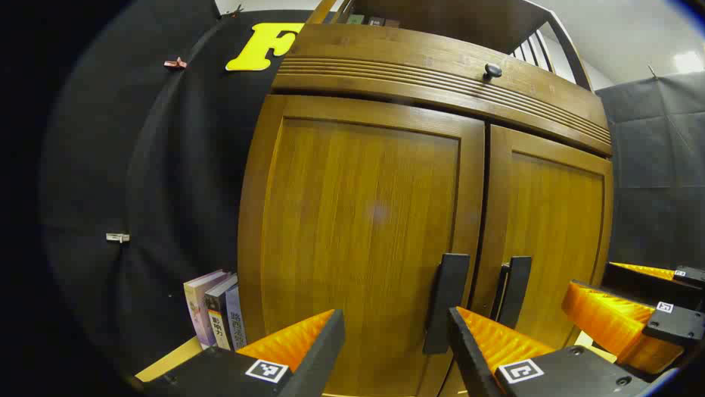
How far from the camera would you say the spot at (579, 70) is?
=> 27.3 cm.
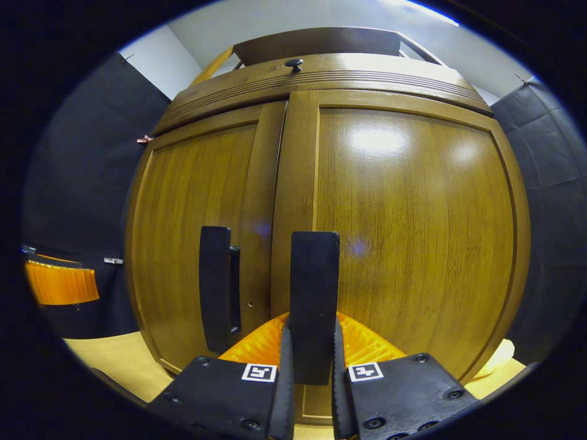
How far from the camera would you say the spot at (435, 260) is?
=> 12.4 cm.
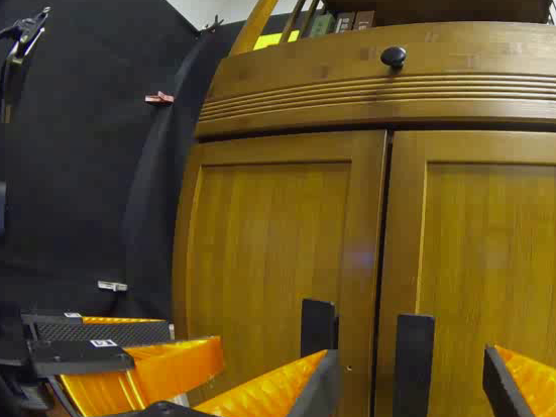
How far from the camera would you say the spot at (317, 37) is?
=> 36.3 cm.
